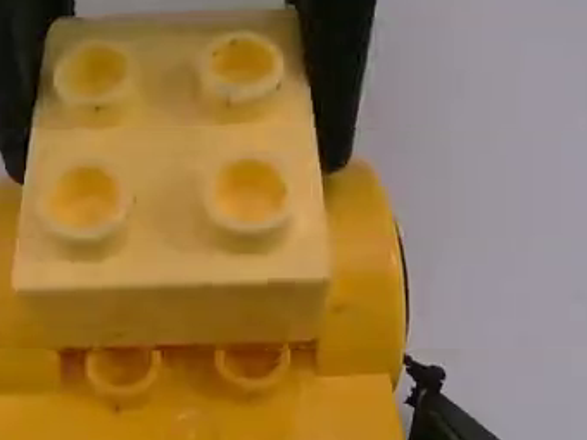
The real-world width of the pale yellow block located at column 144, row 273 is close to 31 millimeters.
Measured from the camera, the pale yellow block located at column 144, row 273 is 66 millimeters away.
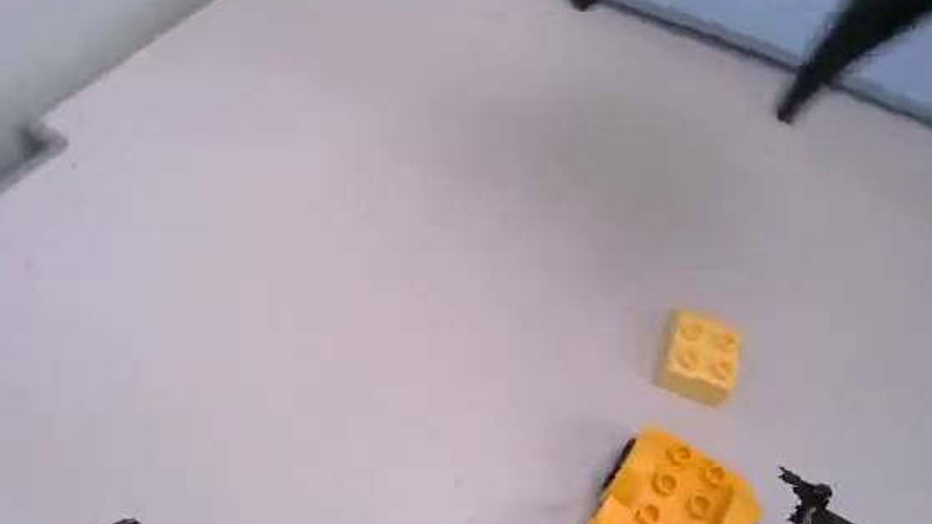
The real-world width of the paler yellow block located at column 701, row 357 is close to 35 millimeters.
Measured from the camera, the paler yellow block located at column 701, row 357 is 314 millimeters away.
